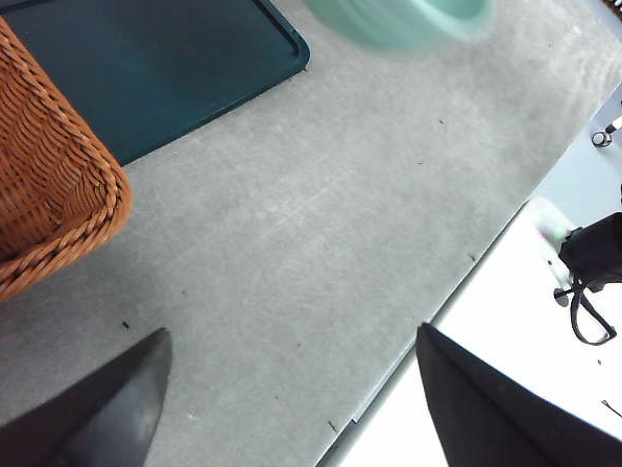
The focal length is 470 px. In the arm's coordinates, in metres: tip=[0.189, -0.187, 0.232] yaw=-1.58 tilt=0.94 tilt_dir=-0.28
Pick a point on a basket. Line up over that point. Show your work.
Basket: pixel (50, 195)
Going straight down, the gripper lands at: (181, 437)
Error right in the picture ≈ -0.104 m
Error up in the picture ≈ 0.136 m
Picture right, in the arm's axes = (cos(yaw), sin(yaw)) = (cos(-1.58), sin(-1.58)) = (-0.009, -1.000)
Picture up, in the arm's axes = (-sin(yaw), cos(yaw)) = (1.000, -0.009)
Move = error right × picture right + error up × picture up = -0.104 × (-0.009, -1.000) + 0.136 × (1.000, -0.009) = (0.137, 0.103) m
Goal = tip + move = (0.189, -0.187) + (0.137, 0.103) = (0.326, -0.084) m
Distance to move = √(0.137² + 0.103²) = 0.171 m
Lined up before the move (within 0.02 m)? 0.171 ≥ 0.02, so no
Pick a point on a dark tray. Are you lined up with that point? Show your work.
Dark tray: pixel (152, 54)
Going straight down, the gripper lands at: (181, 437)
Error right in the picture ≈ -0.063 m
Error up in the picture ≈ 0.292 m
Picture right, in the arm's axes = (cos(yaw), sin(yaw)) = (cos(-1.58), sin(-1.58)) = (-0.009, -1.000)
Picture up, in the arm's axes = (-sin(yaw), cos(yaw)) = (1.000, -0.009)
Move = error right × picture right + error up × picture up = -0.063 × (-0.009, -1.000) + 0.292 × (1.000, -0.009) = (0.293, 0.060) m
Goal = tip + move = (0.189, -0.187) + (0.293, 0.060) = (0.482, -0.127) m
Distance to move = √(0.293² + 0.060²) = 0.299 m
Lined up (within 0.02 m)? 0.299 ≥ 0.02, so no
